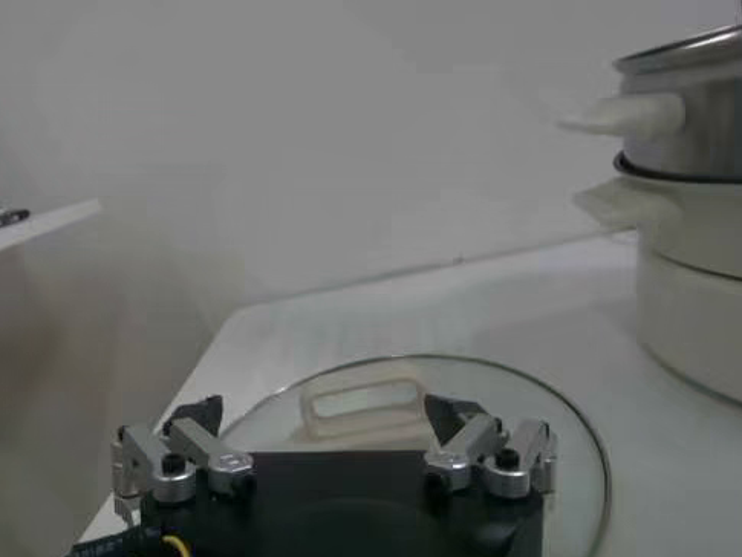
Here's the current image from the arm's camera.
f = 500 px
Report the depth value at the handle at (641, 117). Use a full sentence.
The handle at (641, 117) lies at roughly 11.6 in from the camera.
